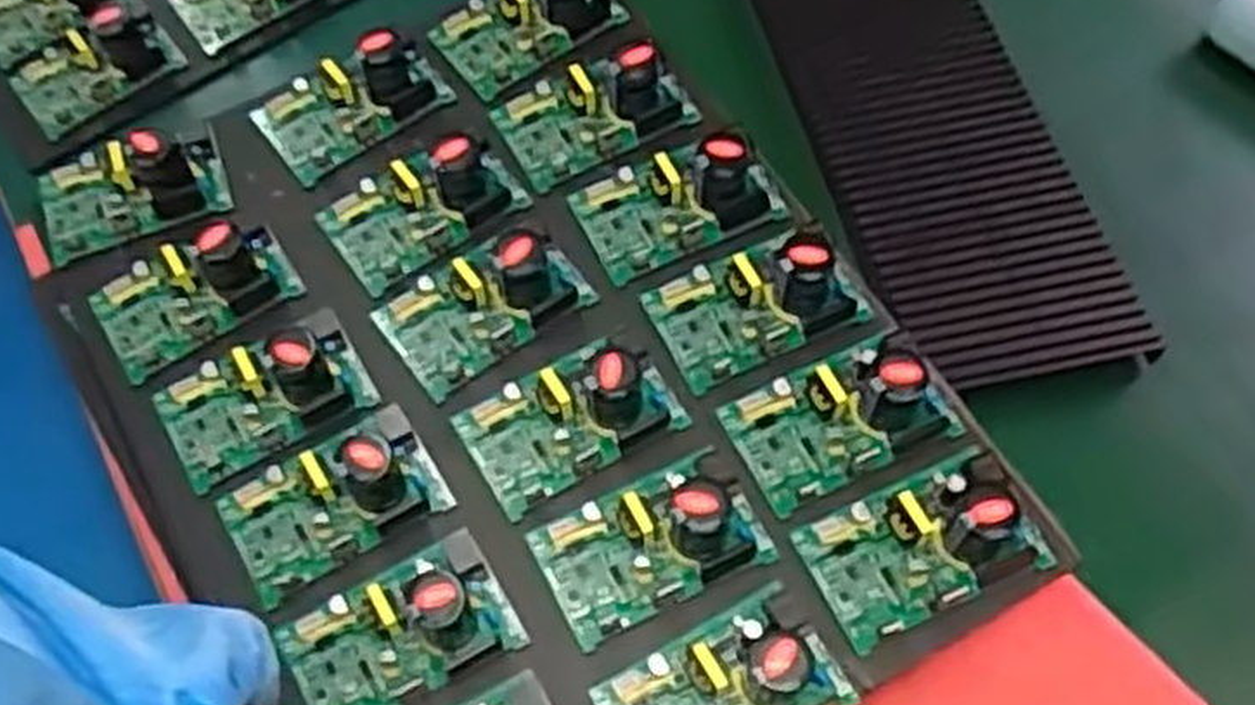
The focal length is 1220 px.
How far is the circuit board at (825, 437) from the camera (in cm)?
62.9
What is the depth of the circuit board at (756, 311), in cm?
66.3
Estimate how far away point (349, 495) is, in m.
0.609
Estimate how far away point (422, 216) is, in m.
0.686
